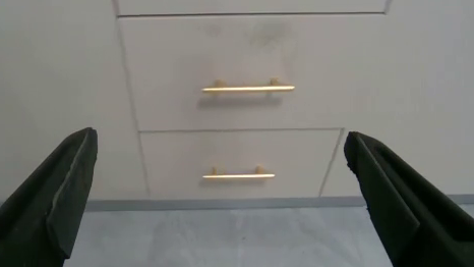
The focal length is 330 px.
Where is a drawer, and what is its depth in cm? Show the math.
Pixel: (292, 153)
Endpoints: (146, 165), (328, 163)
Apparent span = √((328 - 146)² + (165 - 163)²) = 182 px
Actual span ≈ 39.0 cm
Distance from the camera = focal length · actual span / apparent span = 330 · 39.0 / 182 = 70.7 cm
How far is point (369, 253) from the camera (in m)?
0.735
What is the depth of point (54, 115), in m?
0.605
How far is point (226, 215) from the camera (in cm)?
77.9
